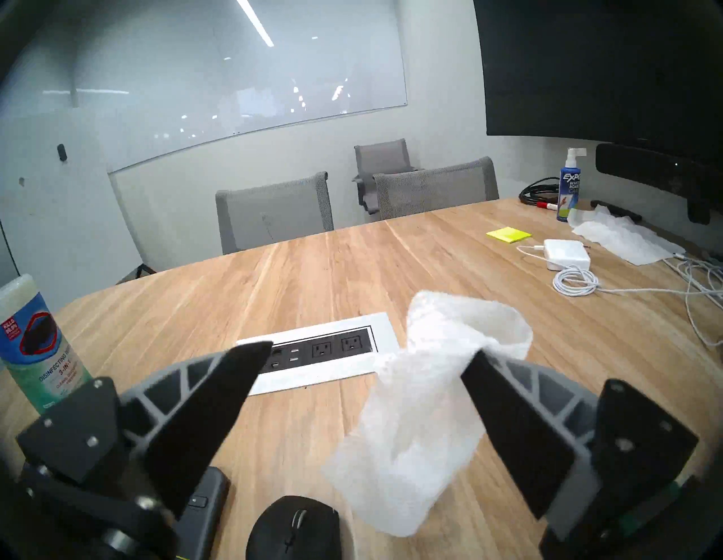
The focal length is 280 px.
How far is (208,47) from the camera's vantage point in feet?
6.17

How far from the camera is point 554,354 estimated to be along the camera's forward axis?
303mm

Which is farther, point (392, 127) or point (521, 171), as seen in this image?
point (392, 127)

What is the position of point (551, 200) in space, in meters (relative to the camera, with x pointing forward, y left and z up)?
(0.798, -0.613, 0.227)

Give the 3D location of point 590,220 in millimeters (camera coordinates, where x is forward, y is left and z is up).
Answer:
(622, -597, 133)

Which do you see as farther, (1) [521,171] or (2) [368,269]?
(1) [521,171]

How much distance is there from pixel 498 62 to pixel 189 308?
1.23 metres

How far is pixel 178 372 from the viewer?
0.239ft

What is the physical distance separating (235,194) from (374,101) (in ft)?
5.82

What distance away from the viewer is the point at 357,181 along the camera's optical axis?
218.9cm

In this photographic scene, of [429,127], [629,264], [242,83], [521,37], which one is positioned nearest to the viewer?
[629,264]

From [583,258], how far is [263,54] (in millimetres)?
2597

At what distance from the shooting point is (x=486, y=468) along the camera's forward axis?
0.687 ft

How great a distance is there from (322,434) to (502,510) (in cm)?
17.6

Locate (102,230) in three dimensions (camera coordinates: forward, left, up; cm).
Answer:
(190.6, 207.5, 33.9)

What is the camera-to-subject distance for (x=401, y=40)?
6.495 feet

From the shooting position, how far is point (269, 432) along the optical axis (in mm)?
276

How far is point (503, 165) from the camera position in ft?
3.91

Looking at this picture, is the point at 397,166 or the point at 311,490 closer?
the point at 311,490

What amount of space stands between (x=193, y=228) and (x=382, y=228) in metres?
2.34

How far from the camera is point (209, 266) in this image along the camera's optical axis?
774mm

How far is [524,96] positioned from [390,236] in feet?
2.14

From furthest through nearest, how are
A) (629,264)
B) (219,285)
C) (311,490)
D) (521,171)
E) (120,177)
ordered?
(120,177)
(521,171)
(219,285)
(629,264)
(311,490)
